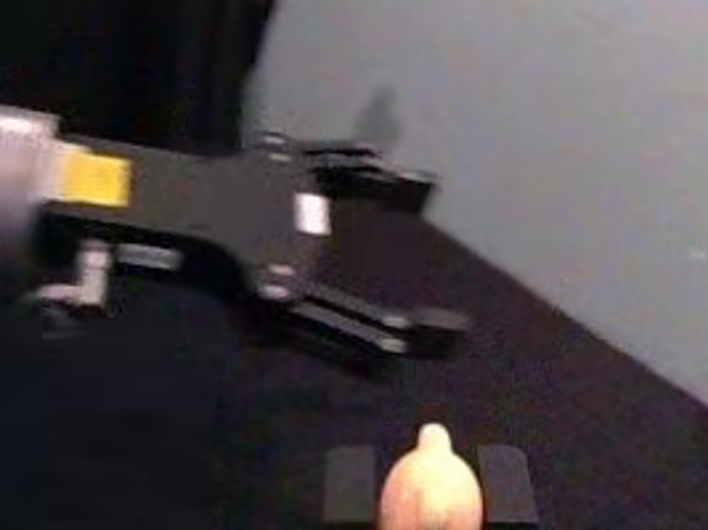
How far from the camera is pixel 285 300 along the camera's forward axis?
344 mm

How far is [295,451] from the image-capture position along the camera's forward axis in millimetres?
484

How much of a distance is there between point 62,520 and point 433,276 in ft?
1.109

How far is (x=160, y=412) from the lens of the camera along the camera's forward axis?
0.496 metres

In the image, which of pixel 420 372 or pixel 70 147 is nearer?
pixel 70 147

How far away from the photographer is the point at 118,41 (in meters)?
0.992

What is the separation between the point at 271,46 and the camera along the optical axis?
1.000 m

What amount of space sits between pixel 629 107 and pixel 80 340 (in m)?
0.339

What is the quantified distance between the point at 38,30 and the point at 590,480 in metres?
0.688

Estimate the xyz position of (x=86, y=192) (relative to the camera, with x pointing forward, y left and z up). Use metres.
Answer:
(0.352, 0.090, 0.025)

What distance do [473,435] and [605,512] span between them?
0.074m

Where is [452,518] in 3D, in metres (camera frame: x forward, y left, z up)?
(0.148, -0.014, -0.034)

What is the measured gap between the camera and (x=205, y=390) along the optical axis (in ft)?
1.704

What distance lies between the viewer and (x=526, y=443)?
20.38 inches

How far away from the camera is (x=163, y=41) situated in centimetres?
98.4

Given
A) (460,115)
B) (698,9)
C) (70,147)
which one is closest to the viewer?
(70,147)

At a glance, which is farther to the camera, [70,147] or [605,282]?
[605,282]

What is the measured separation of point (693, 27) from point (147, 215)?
1.172 ft

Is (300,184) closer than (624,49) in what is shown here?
Yes

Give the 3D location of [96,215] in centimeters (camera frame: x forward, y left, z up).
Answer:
(34.6, 8.5, 1.7)

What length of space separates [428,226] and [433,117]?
0.082 m

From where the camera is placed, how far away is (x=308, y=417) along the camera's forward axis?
511 millimetres

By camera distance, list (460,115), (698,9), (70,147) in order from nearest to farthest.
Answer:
(70,147) < (698,9) < (460,115)
